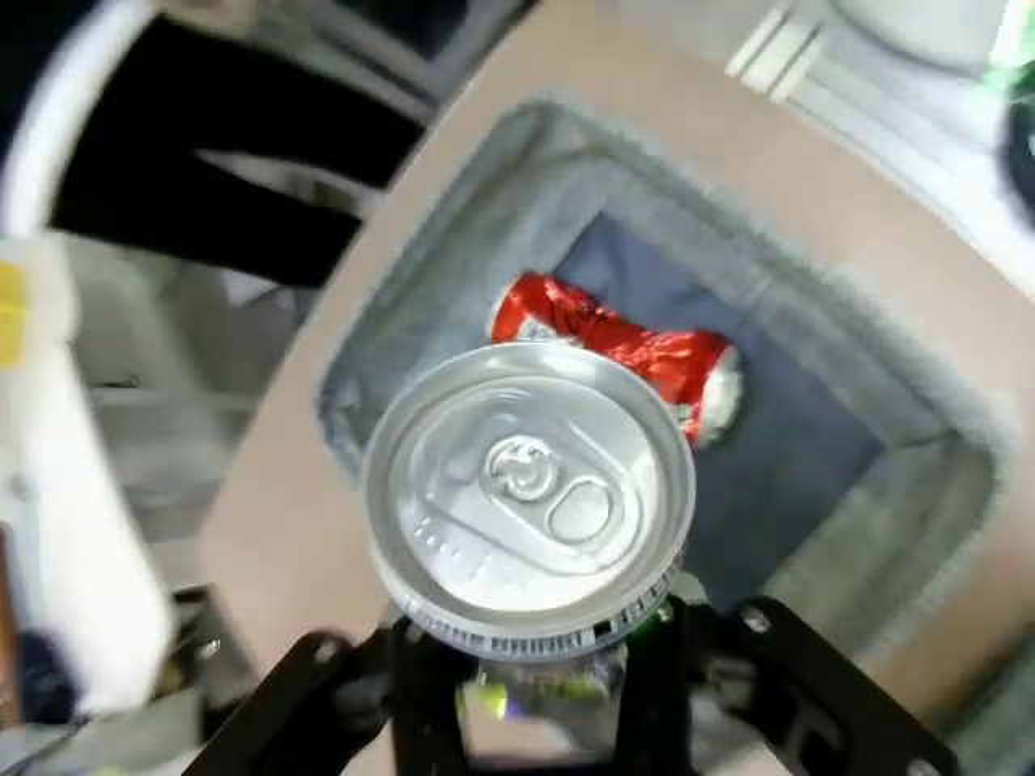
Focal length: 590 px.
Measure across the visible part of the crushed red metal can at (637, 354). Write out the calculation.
Real size ~ 12.8 cm
Endpoints: (509, 289), (738, 406)
Size in the image = sqrt((738 - 509)**2 + (406 - 289)**2) = 257 px
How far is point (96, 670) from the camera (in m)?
0.698
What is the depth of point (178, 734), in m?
0.457
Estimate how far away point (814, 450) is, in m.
0.263
